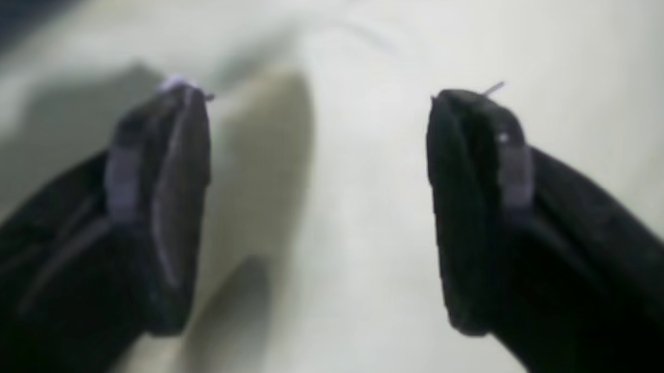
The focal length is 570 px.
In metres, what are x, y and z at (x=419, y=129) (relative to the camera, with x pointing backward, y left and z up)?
(-0.180, -0.028, 0.018)

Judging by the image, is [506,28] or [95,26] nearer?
[95,26]

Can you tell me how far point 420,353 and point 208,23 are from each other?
126mm

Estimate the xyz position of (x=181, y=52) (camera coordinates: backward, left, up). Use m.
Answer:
(-0.131, 0.035, 0.031)

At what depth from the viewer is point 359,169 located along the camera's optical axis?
0.167 metres

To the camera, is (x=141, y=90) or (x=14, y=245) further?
(x=141, y=90)

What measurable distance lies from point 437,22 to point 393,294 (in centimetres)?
8.9

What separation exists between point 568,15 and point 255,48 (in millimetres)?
149

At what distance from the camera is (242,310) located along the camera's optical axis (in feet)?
0.487

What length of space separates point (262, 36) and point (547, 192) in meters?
0.090

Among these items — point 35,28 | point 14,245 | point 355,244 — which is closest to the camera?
point 14,245

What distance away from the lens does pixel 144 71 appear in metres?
0.126

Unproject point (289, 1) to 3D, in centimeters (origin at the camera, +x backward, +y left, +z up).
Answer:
(-14.7, 1.1, 4.9)

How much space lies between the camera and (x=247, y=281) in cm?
14.9

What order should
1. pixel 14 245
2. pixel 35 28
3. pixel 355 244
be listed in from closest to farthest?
pixel 14 245 < pixel 35 28 < pixel 355 244

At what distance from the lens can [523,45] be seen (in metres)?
0.212

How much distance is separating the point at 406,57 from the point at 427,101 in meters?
0.016

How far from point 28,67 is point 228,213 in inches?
2.20

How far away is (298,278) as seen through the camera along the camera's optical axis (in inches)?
6.23

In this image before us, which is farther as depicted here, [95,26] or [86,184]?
[95,26]

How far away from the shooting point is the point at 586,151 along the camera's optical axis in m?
0.249

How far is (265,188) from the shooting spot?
14.9cm

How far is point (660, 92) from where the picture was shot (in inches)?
11.44
